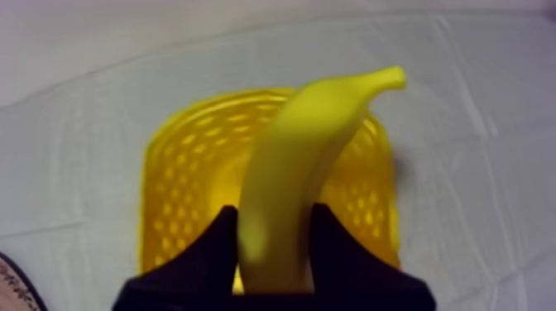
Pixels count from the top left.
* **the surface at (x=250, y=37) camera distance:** 0.370 m
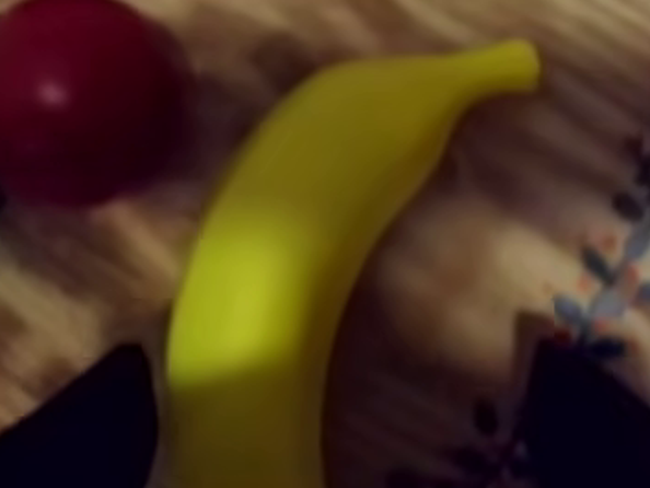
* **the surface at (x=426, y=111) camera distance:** 0.136 m
